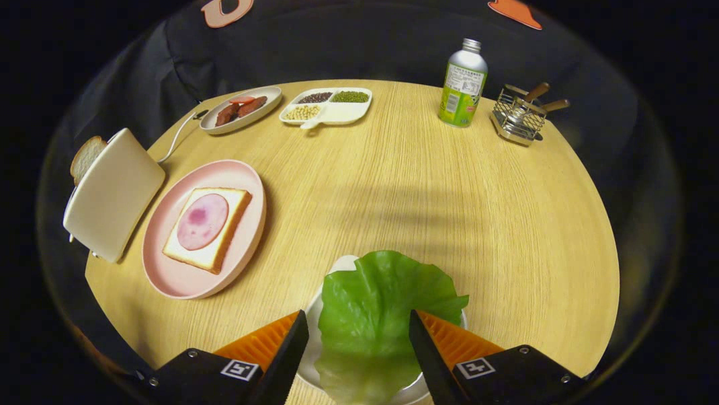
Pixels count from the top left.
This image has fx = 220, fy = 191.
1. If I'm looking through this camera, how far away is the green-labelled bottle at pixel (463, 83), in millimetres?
260 millimetres or so.
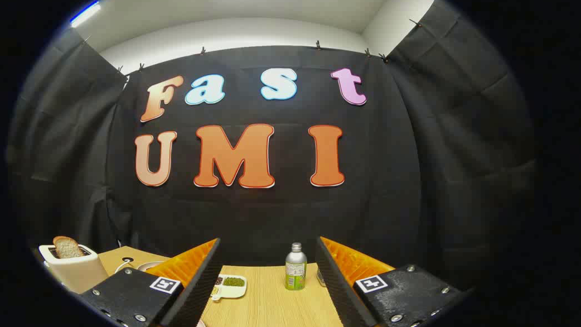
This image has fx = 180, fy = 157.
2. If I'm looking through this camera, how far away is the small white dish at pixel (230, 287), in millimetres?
427 millimetres or so.
